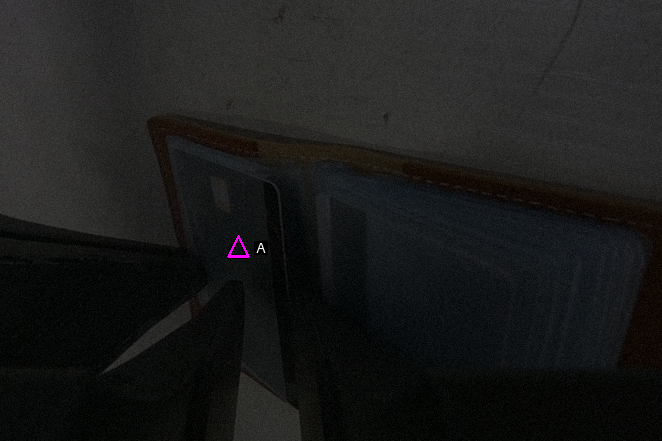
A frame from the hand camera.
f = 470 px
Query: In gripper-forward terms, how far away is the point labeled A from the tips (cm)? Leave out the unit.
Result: 1.3
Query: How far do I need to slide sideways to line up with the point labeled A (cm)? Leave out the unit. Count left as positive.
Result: 0.9
